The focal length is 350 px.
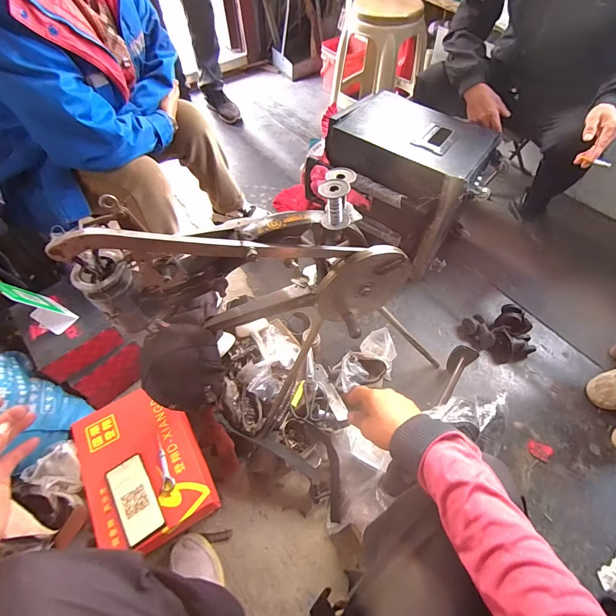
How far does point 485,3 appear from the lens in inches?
34.27

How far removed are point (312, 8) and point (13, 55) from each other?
4.997 feet

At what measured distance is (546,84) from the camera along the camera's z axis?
0.935 m

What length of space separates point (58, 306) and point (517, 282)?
52.05 inches

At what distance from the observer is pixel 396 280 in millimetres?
601

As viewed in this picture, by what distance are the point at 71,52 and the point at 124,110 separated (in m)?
0.148

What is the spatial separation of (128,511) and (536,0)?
1.455 m

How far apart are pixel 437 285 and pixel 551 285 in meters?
0.400

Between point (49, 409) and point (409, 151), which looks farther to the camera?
point (409, 151)

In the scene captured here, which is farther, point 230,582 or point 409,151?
point 409,151

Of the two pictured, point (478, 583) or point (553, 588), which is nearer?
point (553, 588)

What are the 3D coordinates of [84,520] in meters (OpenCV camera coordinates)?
(-0.432, 0.411, 0.670)

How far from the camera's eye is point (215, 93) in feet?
5.008

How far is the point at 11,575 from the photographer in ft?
1.201

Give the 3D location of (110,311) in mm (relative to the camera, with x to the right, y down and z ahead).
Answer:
(-247, 5, 432)

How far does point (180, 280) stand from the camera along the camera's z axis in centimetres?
44.1

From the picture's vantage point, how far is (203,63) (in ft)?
4.685

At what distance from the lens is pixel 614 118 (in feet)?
2.543

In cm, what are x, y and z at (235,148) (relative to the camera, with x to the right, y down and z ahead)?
(-32.5, -71.7, 155.9)

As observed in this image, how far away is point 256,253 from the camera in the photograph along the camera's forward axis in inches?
17.12

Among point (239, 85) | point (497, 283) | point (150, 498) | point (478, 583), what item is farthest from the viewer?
point (239, 85)

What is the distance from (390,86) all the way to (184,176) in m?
0.892

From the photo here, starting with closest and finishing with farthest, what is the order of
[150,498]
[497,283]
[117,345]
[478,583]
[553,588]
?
[553,588], [478,583], [150,498], [117,345], [497,283]
